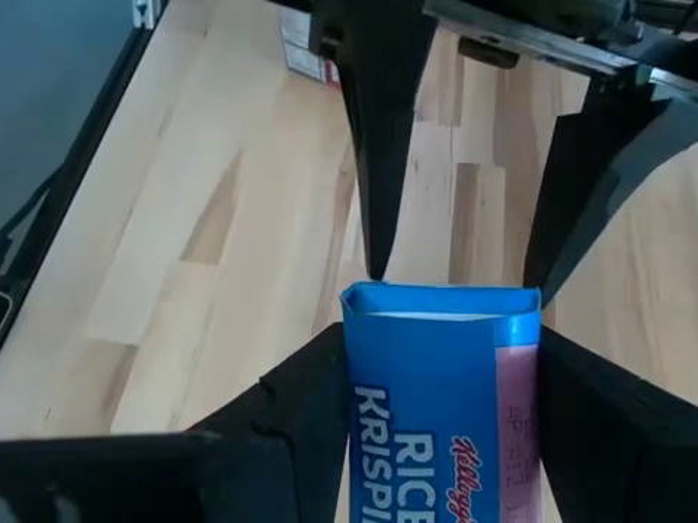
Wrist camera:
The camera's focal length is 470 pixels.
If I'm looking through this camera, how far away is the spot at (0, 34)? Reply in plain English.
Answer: Looking through the camera, the spot at (0, 34) is about 0.500 m away.
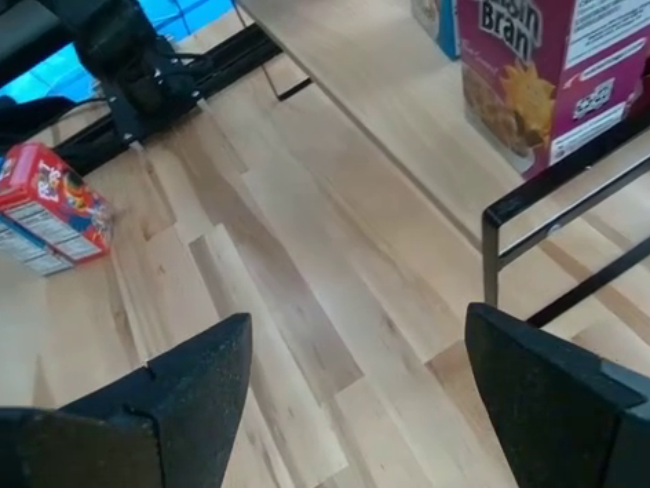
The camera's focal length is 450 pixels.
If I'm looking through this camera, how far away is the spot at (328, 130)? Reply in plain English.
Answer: Looking through the camera, the spot at (328, 130) is about 0.520 m away.
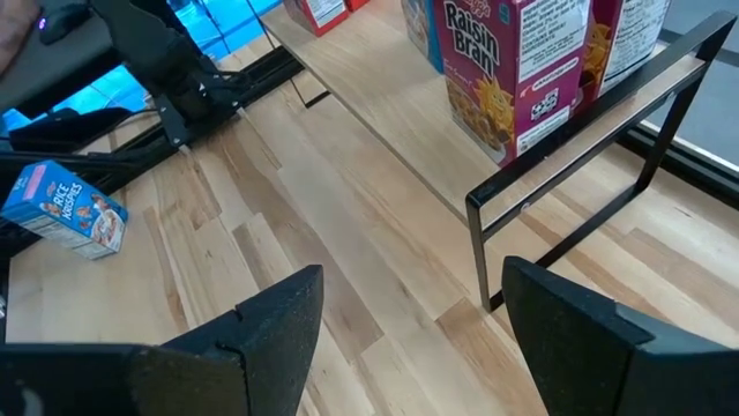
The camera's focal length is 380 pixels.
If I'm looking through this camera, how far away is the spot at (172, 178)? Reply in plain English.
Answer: Looking through the camera, the spot at (172, 178) is about 0.571 m away.
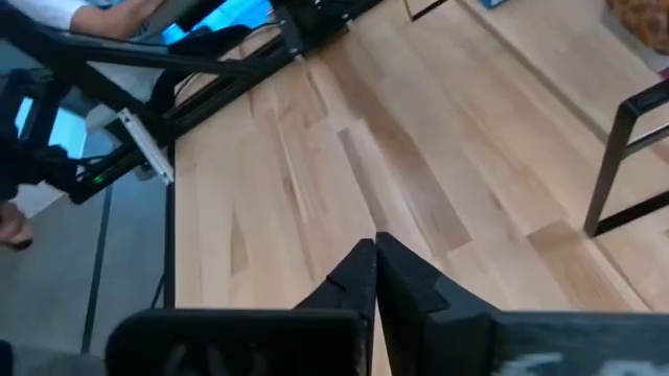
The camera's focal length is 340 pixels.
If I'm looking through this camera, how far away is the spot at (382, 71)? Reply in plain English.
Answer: Looking through the camera, the spot at (382, 71) is about 0.515 m away.
